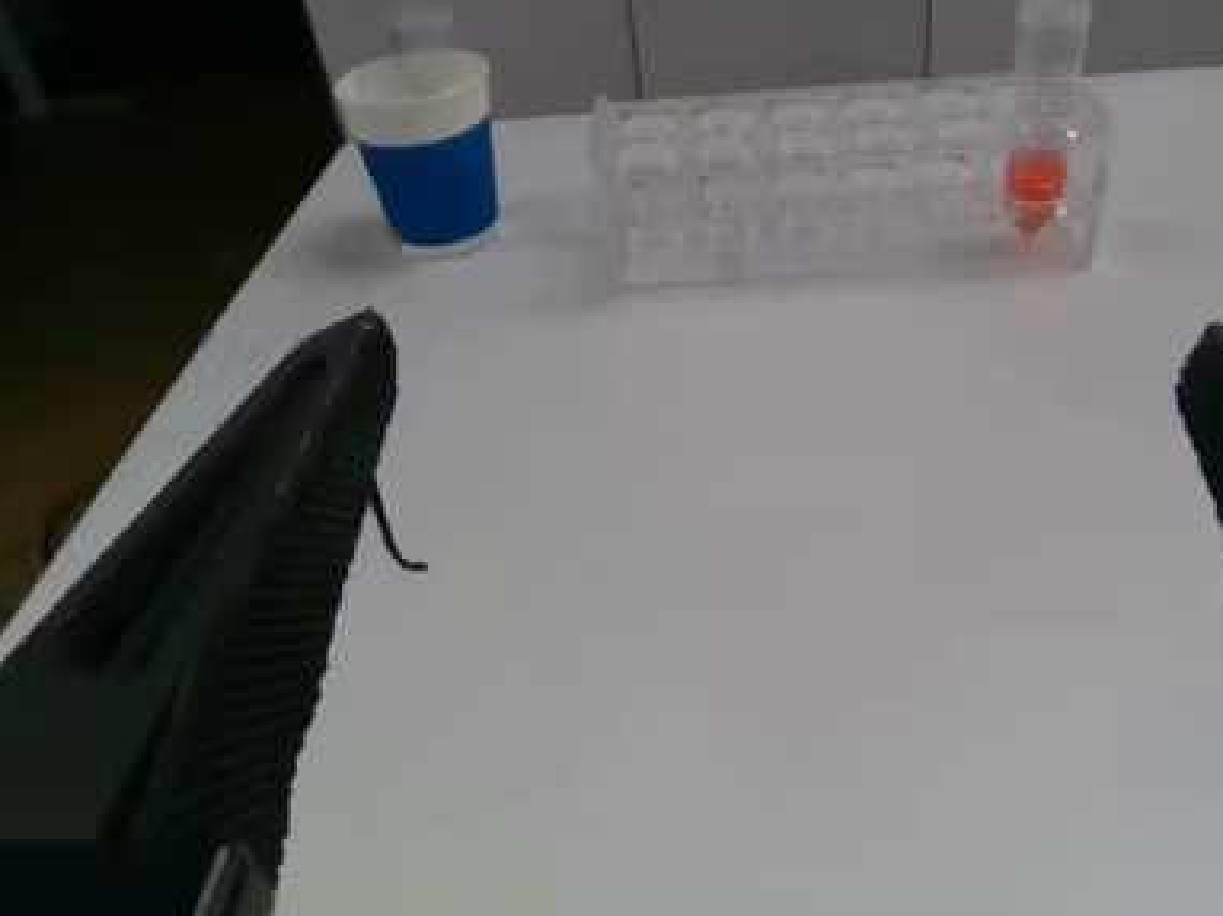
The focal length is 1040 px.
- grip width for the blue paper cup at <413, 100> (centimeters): 6
